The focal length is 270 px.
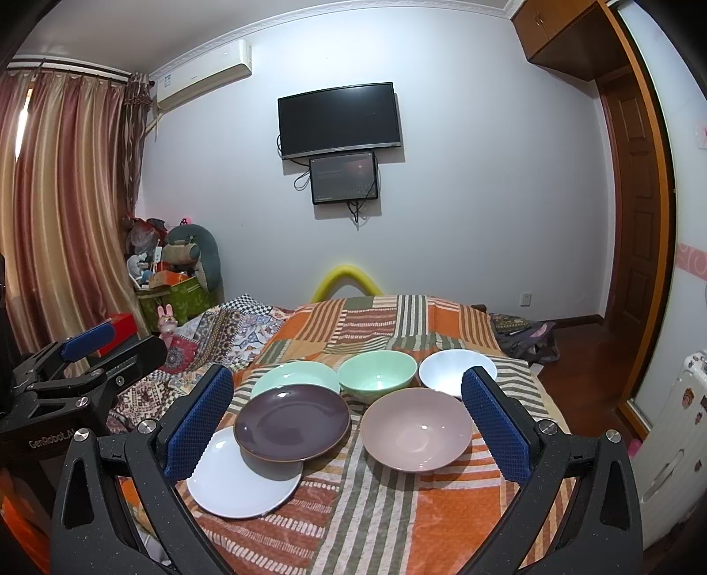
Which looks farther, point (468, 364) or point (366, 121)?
point (366, 121)

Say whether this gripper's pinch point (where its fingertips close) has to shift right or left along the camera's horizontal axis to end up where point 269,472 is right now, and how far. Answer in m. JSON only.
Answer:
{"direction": "left", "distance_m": 0.118}

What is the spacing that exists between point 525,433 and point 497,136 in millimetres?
1879

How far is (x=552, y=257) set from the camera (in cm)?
151.6

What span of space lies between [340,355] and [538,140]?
6.110 ft

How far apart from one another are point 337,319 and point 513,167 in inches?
58.63

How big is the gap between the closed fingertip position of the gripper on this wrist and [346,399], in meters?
0.385

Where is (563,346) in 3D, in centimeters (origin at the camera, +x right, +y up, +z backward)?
(150.9, -36.4, -143.0)

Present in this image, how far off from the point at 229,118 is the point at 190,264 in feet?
3.542

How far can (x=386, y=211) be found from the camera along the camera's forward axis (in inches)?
63.10

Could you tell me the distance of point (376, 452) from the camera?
332 mm

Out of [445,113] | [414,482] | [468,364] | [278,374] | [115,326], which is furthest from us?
[445,113]

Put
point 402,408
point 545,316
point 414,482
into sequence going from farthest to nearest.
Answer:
point 545,316
point 402,408
point 414,482

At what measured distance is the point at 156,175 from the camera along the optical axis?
1709 millimetres

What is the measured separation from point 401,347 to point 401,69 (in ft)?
5.563

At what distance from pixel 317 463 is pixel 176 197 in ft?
7.045

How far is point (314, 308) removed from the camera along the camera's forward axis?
3.419ft

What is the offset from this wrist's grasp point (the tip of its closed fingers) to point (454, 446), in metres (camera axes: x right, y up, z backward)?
(0.147, -0.172, -0.183)

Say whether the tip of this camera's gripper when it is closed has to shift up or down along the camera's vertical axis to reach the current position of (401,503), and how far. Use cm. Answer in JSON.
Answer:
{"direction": "down", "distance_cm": 23.0}

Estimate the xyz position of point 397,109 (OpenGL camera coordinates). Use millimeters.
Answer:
(304, 1097, -1339)

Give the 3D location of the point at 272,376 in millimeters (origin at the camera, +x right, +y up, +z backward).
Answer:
(-162, -181, -569)

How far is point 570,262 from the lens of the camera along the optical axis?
149.9cm

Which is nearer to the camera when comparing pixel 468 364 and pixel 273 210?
pixel 468 364

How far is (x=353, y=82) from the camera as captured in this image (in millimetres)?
1355

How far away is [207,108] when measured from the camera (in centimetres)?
150.6

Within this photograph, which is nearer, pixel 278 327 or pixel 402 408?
pixel 402 408

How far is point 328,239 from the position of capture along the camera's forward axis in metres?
1.710
